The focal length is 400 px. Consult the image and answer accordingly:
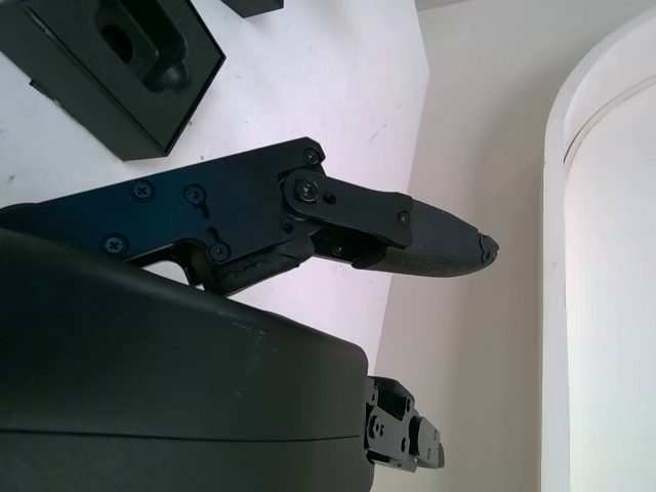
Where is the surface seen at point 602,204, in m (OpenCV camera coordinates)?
(0.587, -0.095, 0.883)

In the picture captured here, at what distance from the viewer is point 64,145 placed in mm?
206

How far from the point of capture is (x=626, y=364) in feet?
2.36

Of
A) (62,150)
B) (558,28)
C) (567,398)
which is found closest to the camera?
(62,150)

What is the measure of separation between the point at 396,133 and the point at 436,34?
0.70 meters

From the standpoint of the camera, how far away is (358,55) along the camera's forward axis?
550 millimetres

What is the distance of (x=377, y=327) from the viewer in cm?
64.8

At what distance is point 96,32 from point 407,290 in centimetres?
75.8

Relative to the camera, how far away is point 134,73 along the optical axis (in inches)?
7.73

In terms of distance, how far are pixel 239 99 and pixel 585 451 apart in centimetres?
77.2

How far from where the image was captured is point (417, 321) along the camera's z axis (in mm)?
837

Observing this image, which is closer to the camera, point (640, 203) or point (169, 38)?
point (169, 38)

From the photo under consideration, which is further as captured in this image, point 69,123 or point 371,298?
point 371,298

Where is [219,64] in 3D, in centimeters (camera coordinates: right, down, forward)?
(-7.4, -11.6, 25.5)

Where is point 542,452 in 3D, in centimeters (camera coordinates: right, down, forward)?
(29.2, 29.1, 56.6)

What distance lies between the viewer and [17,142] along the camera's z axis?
0.615 feet

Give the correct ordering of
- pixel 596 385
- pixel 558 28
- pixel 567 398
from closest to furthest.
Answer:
pixel 567 398
pixel 596 385
pixel 558 28

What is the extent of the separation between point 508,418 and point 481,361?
10.9cm

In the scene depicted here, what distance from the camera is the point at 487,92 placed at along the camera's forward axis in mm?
1050

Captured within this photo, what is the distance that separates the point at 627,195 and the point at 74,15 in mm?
1027

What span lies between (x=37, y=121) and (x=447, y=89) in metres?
1.07

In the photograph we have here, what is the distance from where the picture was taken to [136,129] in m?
0.20

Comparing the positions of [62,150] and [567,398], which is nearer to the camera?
[62,150]
